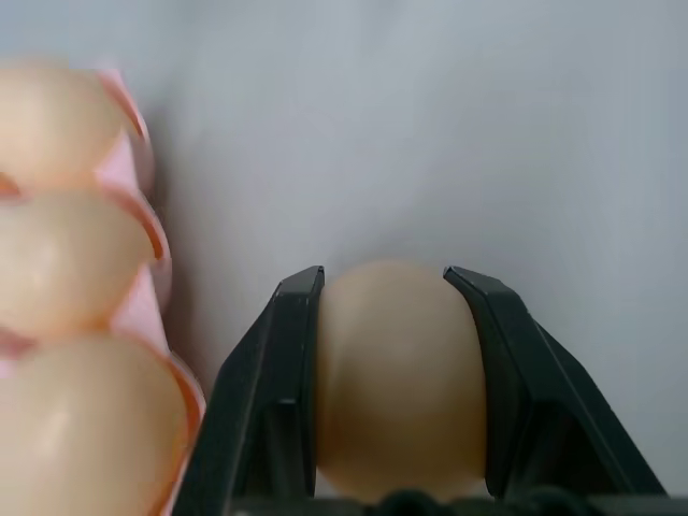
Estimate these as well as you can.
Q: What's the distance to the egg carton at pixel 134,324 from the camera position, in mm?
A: 89
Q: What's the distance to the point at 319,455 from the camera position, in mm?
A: 71
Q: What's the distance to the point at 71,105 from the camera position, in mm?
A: 112
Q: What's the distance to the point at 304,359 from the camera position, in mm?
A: 66
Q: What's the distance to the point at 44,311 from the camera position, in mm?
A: 87
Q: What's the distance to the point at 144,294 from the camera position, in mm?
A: 92
